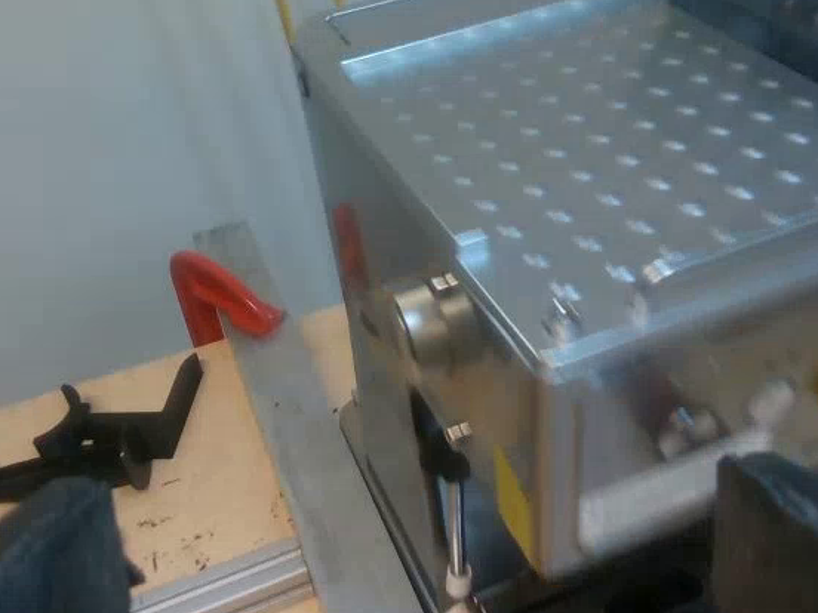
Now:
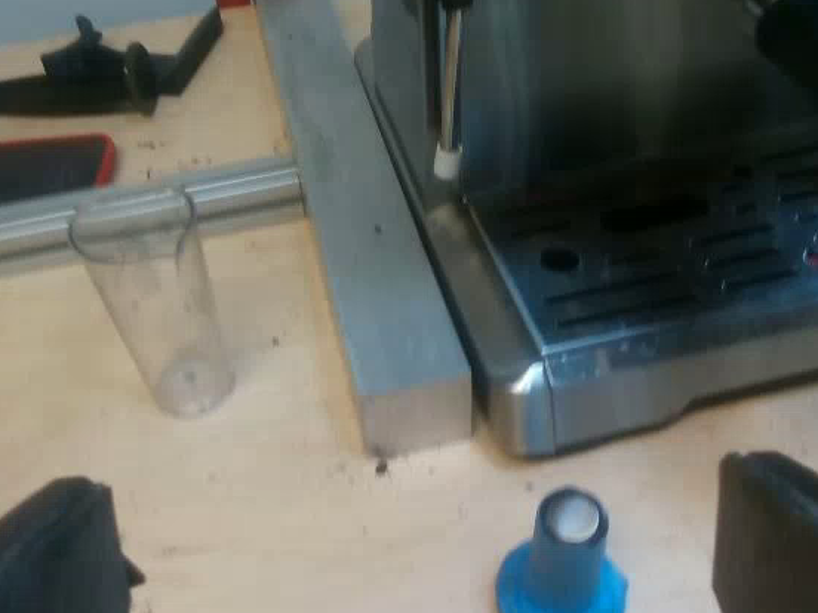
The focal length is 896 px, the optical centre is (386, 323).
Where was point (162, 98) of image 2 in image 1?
[154, 463]
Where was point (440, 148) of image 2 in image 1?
[451, 573]
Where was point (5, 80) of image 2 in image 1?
[0, 468]
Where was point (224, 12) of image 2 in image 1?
[200, 351]
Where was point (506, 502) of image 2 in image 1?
out of view
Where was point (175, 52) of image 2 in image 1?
[161, 409]
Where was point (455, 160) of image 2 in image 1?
[465, 582]
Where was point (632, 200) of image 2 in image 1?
[630, 583]
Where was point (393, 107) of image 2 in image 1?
[390, 494]
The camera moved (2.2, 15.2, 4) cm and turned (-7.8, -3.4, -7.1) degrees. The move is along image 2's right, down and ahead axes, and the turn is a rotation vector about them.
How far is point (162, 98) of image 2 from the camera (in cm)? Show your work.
Match in image 1: (154, 463)
Lens distortion: small
With the camera's turn undone = (154, 463) rotated by (7.8, 3.4, 7.1) degrees = (204, 313)
Parallax in y = 313 - 98 = 215 px
Pixels from centre = 313 - 323 = -10 px
Depth = (focal length · move down - pixels from centre · move ahead) / parallax = (896 · 15.2 - (-10) · 4) / 215 = (13619.2 - (-40)) / 215 = 13659.2 / 215 = 63.5 cm
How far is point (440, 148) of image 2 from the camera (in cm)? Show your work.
Match in image 1: (451, 573)
Lens distortion: small
With the camera's turn undone = (451, 573) rotated by (7.8, 3.4, 7.1) degrees = (479, 456)
Parallax in y = 456 - 148 = 308 px
Pixels from centre = 456 - 323 = 133 px
Depth = (focal length · move down - pixels from centre · move ahead) / parallax = (896 · 15.2 - 133 · 4) / 308 = (13619.2 - 532) / 308 = 13087.2 / 308 = 42.5 cm
